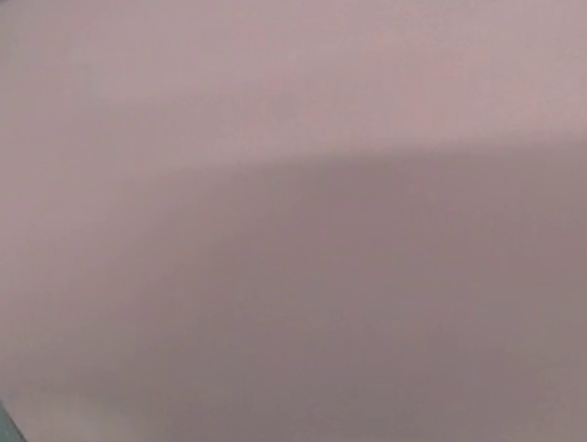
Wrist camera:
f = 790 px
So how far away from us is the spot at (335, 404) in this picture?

33.9cm

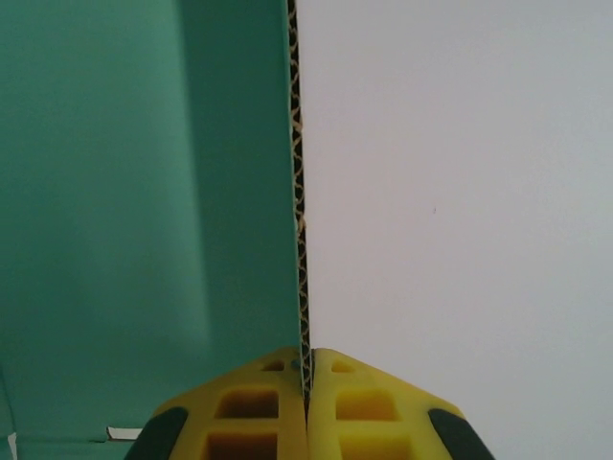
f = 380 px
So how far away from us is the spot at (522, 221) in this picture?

12.7cm

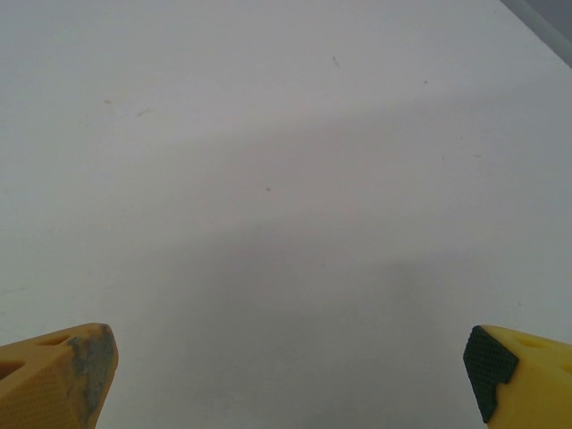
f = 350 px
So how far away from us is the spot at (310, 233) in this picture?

17.7cm

